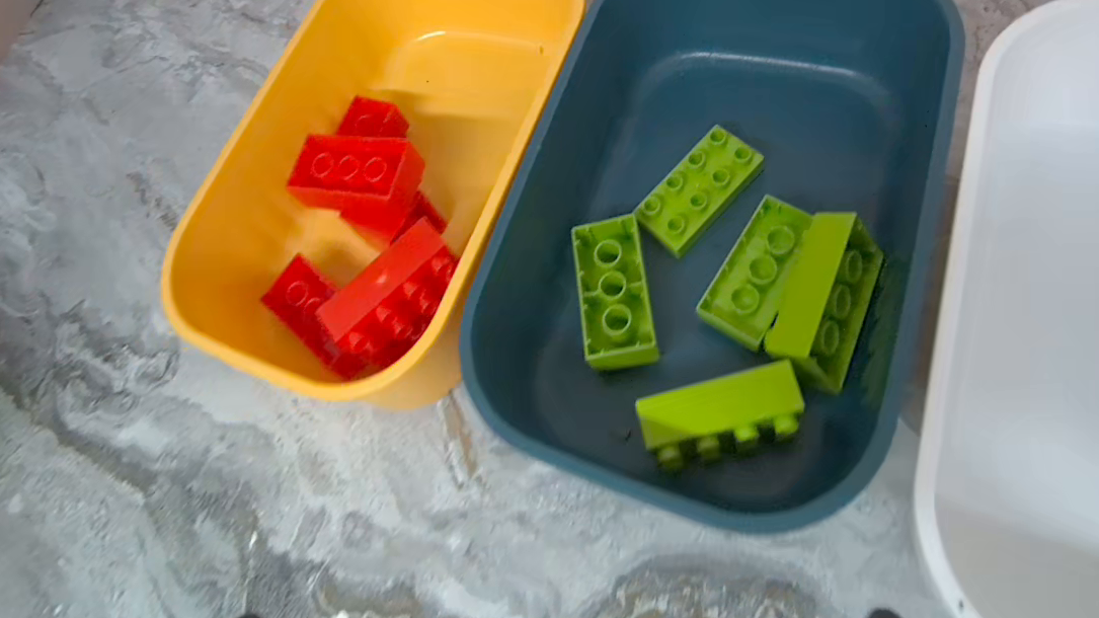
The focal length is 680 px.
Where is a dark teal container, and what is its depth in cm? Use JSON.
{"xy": [794, 44], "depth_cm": 36.2}
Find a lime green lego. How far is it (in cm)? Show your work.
Pixel: (720, 166)
Opposite edges: (655, 236), (742, 141)
Size in the image = sqrt((742 - 655)^2 + (236 - 141)^2) = 129 px
Actual size: about 6.2 cm
Distance = focal length * actual size / size in the image = 680 * 6.2 / 129 = 32.7 cm
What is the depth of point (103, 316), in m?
0.43
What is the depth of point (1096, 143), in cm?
30.8
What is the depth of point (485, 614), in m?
0.30
